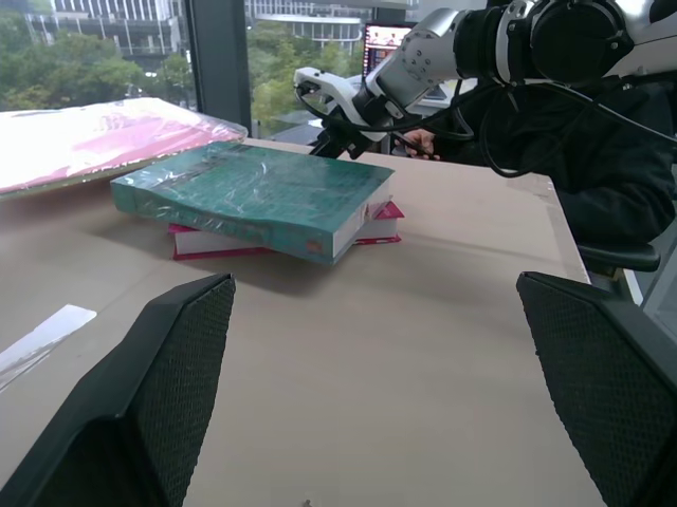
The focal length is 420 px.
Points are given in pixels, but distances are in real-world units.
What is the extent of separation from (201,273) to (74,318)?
3.80 inches

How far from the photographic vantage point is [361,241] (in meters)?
0.400

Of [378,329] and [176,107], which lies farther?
[176,107]

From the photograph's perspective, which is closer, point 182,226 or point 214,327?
point 214,327

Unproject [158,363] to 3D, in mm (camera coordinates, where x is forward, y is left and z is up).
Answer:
(62, 27, -16)

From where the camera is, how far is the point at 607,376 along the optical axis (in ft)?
0.226

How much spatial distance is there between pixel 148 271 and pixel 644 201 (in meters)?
0.829

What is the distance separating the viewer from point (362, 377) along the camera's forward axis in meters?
0.257

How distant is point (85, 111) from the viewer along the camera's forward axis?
0.528 meters

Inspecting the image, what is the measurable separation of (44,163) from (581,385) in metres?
0.462

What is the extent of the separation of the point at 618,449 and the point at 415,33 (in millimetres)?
372

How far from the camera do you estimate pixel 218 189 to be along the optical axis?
364 mm

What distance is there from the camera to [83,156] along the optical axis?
40.5cm

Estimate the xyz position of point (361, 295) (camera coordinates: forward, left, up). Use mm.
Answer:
(332, -17, -32)

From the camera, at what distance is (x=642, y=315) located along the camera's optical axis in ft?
0.232

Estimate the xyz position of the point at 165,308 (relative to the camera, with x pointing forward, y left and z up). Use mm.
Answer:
(74, 31, -10)

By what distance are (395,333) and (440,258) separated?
11.8 cm

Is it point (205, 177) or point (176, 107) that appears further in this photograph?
point (176, 107)

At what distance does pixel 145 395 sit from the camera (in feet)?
0.193

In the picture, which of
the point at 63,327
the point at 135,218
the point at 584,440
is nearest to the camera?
the point at 584,440

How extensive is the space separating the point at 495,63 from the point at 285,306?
0.823 ft

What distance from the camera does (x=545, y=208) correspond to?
492 millimetres

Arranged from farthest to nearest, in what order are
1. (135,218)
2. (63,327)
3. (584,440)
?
(135,218), (63,327), (584,440)
